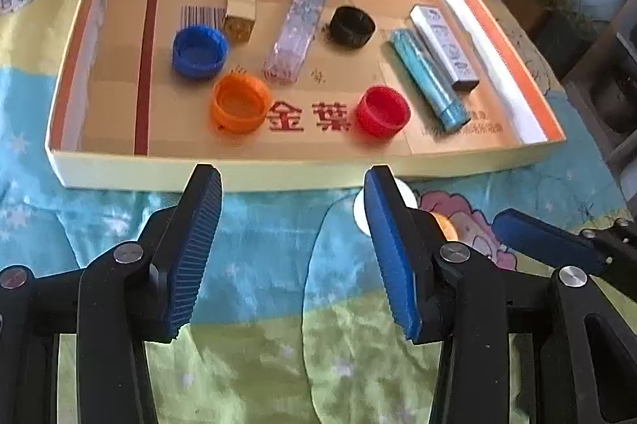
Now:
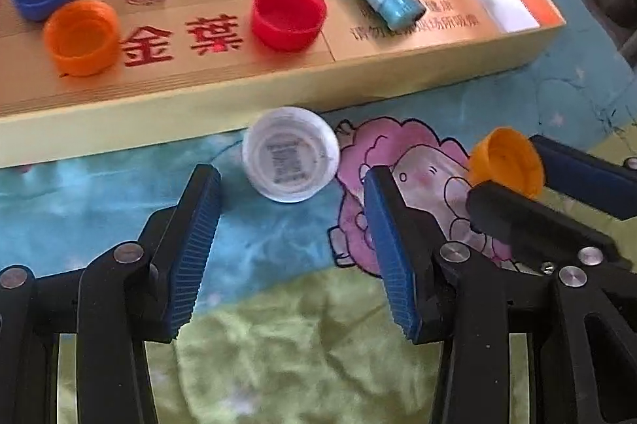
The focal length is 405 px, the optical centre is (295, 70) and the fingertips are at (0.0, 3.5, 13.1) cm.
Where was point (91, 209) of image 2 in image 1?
[251, 231]
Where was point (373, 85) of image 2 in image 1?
[434, 170]
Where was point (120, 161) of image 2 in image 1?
[270, 199]
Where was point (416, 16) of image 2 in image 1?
[464, 123]
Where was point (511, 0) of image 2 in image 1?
[528, 115]
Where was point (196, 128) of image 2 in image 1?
[321, 183]
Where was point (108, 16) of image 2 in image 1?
[261, 90]
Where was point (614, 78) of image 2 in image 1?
[596, 180]
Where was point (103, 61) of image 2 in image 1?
[255, 124]
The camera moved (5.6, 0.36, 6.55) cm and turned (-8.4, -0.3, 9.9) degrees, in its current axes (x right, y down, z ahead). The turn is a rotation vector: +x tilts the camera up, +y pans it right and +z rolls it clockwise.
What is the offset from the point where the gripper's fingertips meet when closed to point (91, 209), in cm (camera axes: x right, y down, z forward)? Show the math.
Match in image 1: (251, 231)
Lens distortion: too large to triangulate
Depth ≈ 11.3 cm
Right of the camera ≈ -6.6 cm
Down from the camera ≈ 4.5 cm
From the fingertips = (right, down, depth) − fingertips = (-6.6, 4.5, 11.3) − (0.0, 3.5, 13.1) = (-6.6, 1.0, -1.8) cm
Between the fingers? no
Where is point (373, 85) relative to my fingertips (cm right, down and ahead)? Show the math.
Match in image 1: (434, 170)
Lens distortion: too large to triangulate
Depth ≈ 14.2 cm
Right of the camera = (x − centre x) × depth ÷ focal length = (373 − 295) × 14.2 ÷ 405 = 2.7 cm
Down from the camera = (y − centre y) × depth ÷ focal length = (85 − 70) × 14.2 ÷ 405 = 0.5 cm
From the fingertips = (right, down, depth) − fingertips = (2.7, 0.5, 14.2) − (0.0, 3.5, 13.1) = (2.7, -3.0, 1.1) cm
Between the fingers? no
